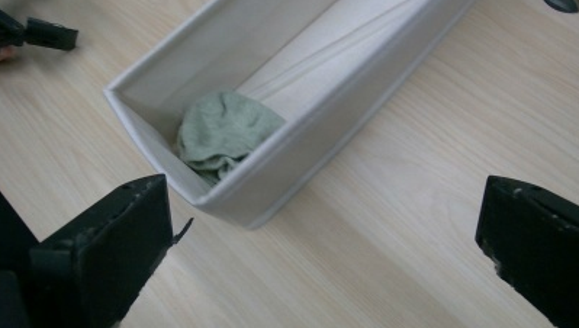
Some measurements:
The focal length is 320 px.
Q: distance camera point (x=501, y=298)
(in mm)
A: 233
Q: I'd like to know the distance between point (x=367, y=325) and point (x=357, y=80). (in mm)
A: 177
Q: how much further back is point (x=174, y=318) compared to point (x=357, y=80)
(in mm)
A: 51
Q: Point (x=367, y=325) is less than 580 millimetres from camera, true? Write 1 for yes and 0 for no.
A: 1
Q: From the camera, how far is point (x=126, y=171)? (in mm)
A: 280
